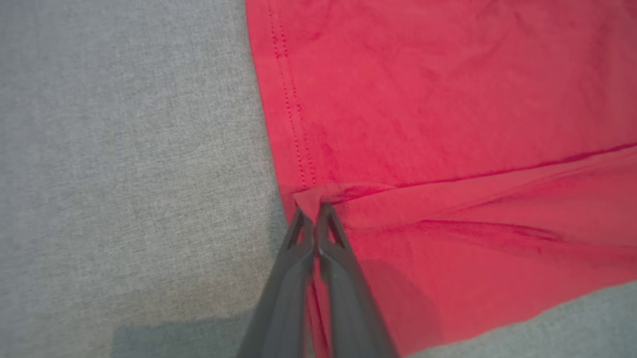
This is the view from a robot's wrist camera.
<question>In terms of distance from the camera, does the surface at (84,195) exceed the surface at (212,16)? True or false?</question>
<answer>False.</answer>
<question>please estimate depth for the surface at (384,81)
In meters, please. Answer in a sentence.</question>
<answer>From the lens, the surface at (384,81) is about 0.134 meters away.</answer>
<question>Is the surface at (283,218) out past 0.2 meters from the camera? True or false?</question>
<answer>False.</answer>
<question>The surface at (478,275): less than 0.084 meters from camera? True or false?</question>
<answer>False.</answer>
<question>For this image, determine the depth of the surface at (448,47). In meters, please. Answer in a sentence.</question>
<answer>The distance from the camera to the surface at (448,47) is 0.139 meters.</answer>
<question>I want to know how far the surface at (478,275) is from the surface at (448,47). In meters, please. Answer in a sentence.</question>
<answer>Taking depth into account, the surface at (478,275) and the surface at (448,47) are 0.121 meters apart.</answer>
